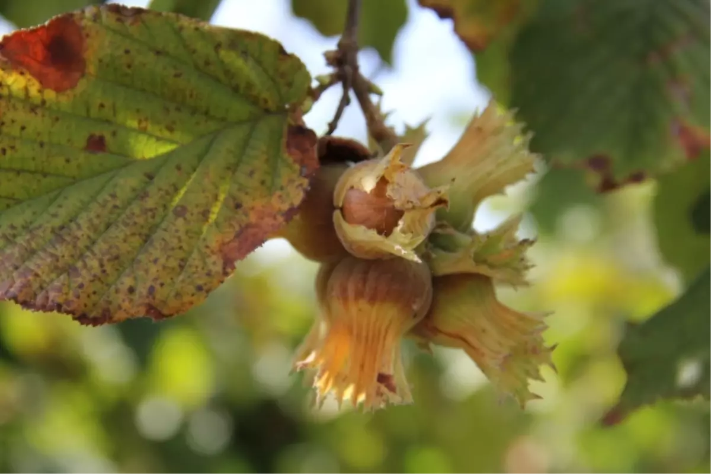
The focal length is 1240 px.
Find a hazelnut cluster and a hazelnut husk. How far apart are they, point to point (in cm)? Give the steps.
Hazelnut cluster: pixel (415, 264), depth ≈ 24.2 cm
Hazelnut husk: pixel (367, 330), depth ≈ 24.1 cm
Gap in the image plane ≈ 1.6 cm
Depth gap = 24.2 − 24.1 = 0.1 cm
Distance = √(gap in the image plane² + depth gap²) = √(1.6² + 0.1²) = 1.6 cm
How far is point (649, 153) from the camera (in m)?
0.312
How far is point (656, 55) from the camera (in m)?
0.322
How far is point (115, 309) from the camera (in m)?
0.231
